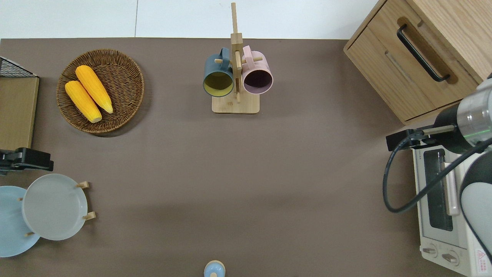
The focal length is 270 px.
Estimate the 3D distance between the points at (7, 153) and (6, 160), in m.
0.013
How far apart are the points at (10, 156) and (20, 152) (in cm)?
1.7
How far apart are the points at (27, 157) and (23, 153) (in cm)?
0.9
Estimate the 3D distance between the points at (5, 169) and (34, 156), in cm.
4.8
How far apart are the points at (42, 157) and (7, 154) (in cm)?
5.1
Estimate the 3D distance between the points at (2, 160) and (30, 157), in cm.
3.6
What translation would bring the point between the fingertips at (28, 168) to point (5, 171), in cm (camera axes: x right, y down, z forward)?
-4.2, 0.6, -0.4
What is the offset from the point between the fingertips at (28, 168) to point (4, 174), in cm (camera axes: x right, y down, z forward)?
-4.1, 1.0, -1.0
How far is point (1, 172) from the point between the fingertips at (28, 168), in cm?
4.4
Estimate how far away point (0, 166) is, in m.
0.452
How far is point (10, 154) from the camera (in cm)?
44.5
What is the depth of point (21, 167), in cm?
47.2
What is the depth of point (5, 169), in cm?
45.5
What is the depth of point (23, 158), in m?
0.443
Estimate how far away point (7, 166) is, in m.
0.459
